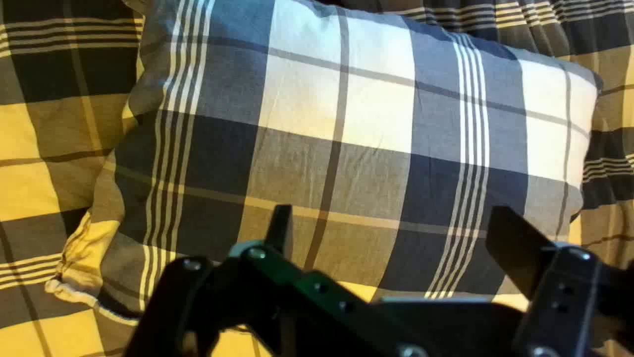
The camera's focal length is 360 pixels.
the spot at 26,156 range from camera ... 49.5 centimeters
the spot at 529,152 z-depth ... 41.3 centimeters
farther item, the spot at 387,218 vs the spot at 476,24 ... the spot at 476,24
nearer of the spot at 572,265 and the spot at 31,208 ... the spot at 572,265
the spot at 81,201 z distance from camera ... 52.0 centimeters
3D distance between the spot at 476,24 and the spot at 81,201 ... 62.3 centimeters
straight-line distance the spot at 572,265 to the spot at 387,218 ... 26.1 centimeters
